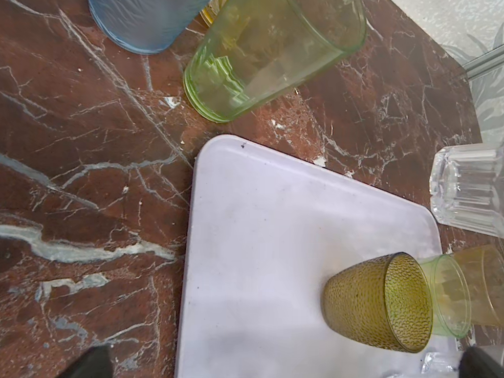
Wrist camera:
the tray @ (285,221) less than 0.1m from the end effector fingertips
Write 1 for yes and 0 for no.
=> 0
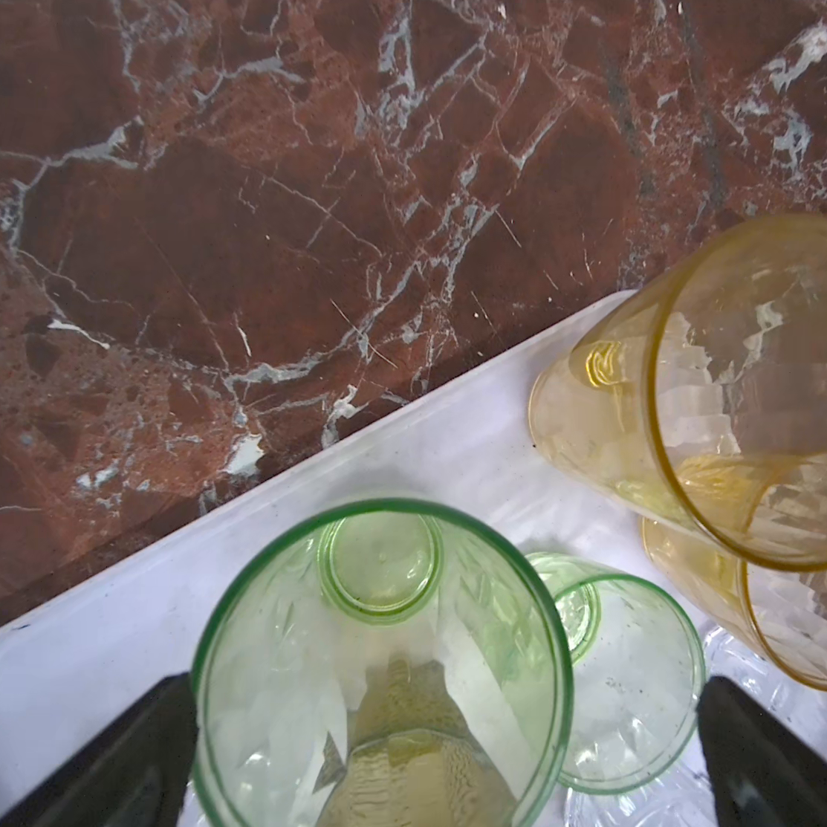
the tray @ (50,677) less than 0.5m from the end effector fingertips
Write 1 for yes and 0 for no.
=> 1
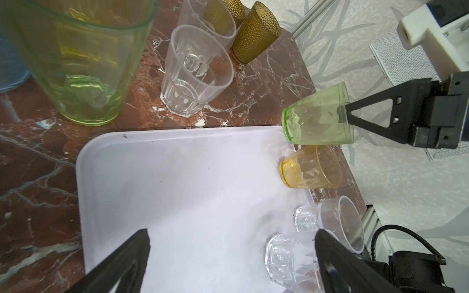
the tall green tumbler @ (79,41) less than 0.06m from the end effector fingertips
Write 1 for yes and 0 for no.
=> 0
